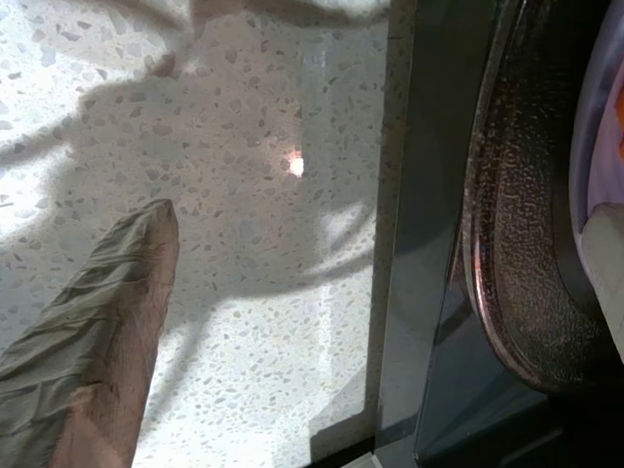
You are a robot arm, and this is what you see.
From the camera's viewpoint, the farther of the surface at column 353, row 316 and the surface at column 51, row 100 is the surface at column 353, row 316.
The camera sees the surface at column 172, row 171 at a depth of seven inches.
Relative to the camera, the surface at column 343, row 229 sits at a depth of nine inches.
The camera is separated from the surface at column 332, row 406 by eleven inches.
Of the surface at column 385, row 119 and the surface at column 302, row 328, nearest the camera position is the surface at column 385, row 119.
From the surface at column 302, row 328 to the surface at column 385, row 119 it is four inches.
